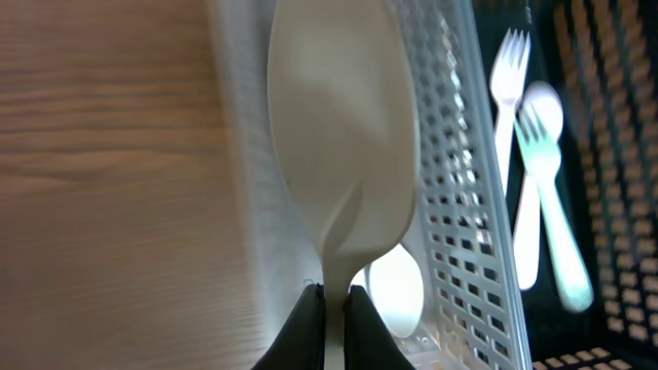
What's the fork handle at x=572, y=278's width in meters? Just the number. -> 0.020
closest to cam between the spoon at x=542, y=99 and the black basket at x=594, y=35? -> black basket
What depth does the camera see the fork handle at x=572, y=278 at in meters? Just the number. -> 0.256
